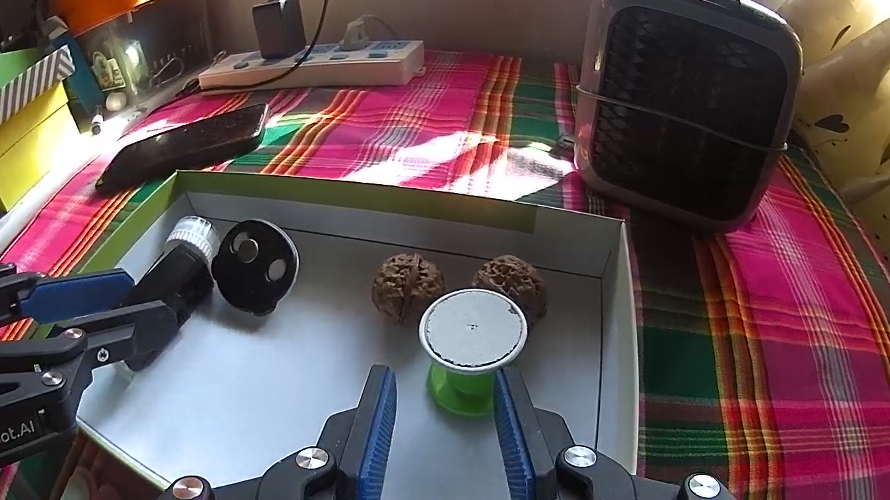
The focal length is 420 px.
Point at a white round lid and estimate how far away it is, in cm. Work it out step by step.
Pixel: (471, 331)
Opposite edges: (419, 331), (527, 331)
Size in pixels = 527 - 419 = 108 px
Physical size: about 3.4 cm
Depth = focal length * physical size / size in pixels = 420 * 3.4 / 108 = 13.2 cm
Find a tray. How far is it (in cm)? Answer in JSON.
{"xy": [241, 392], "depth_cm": 14.9}
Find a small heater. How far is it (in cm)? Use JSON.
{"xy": [690, 76], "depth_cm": 15.6}
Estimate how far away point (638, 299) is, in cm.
17.8
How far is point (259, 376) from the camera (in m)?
0.154
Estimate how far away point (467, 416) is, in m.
0.142
